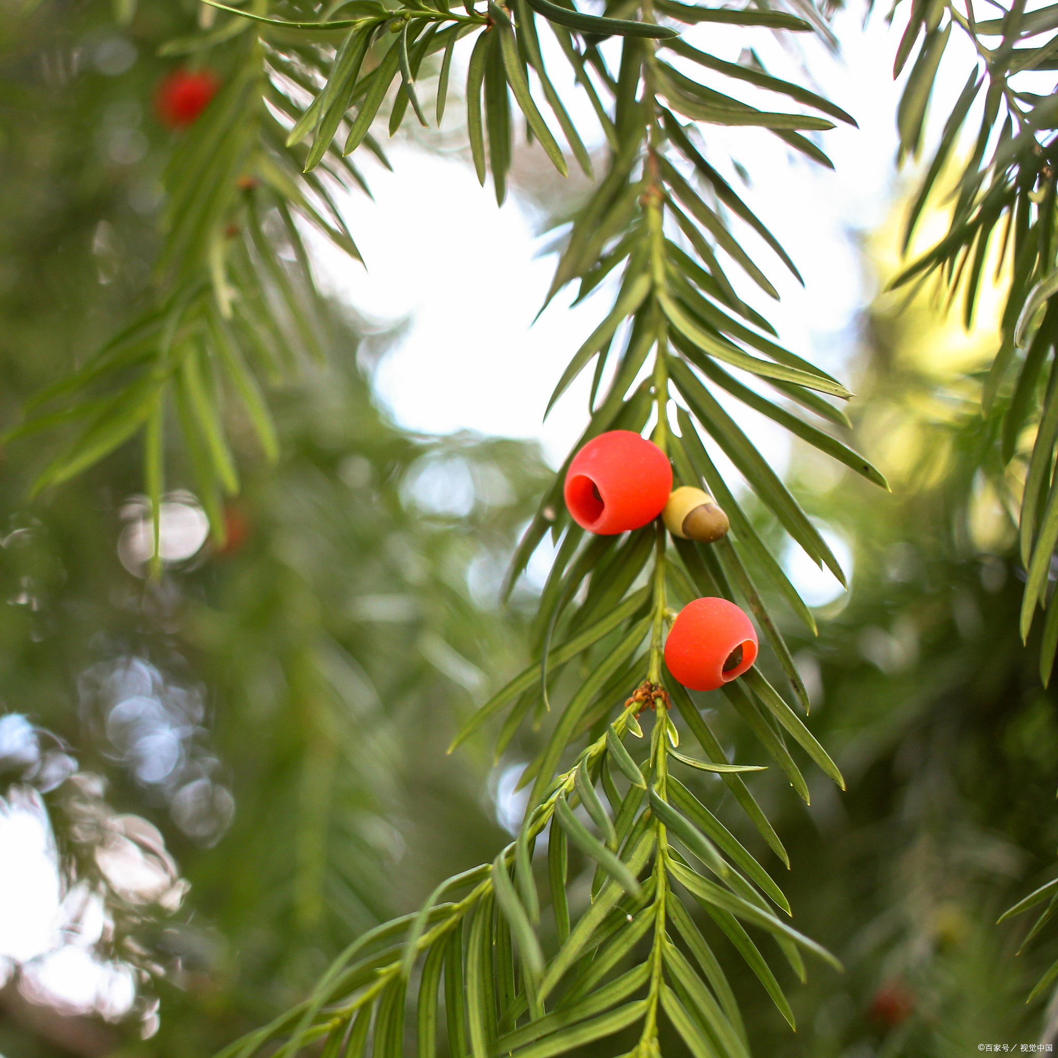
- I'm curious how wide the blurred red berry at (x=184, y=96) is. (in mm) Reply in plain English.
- 9 mm, roughly.
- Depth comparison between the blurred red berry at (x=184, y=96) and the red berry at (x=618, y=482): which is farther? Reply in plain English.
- The blurred red berry is the more distant one.
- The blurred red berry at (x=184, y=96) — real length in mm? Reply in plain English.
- About 12 mm.
